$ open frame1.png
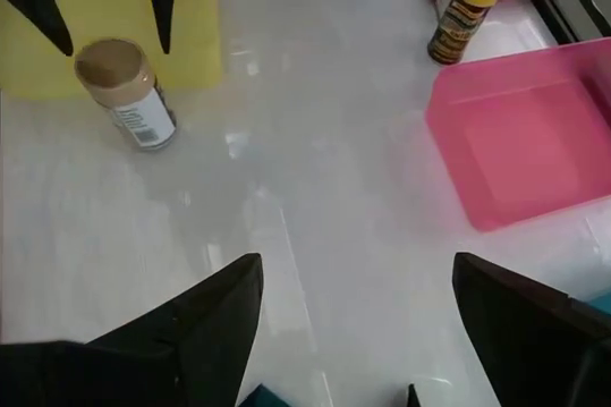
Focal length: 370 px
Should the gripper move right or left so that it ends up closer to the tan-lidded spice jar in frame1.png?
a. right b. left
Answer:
b.
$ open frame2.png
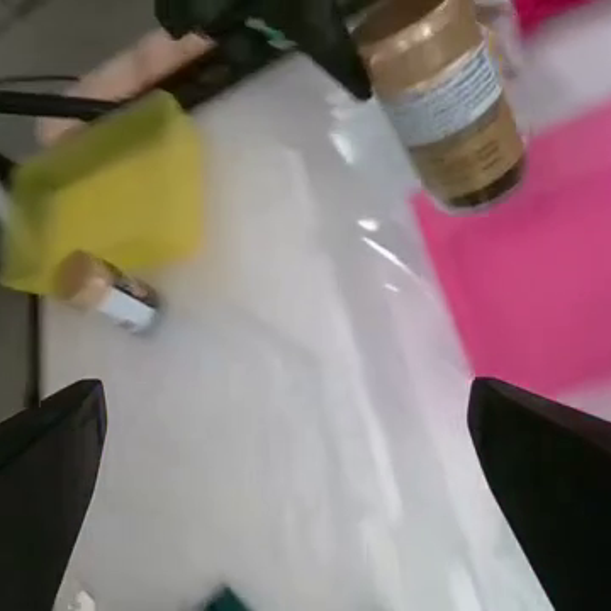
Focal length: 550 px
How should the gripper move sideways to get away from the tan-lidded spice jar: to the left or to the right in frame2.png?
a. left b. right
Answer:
a.
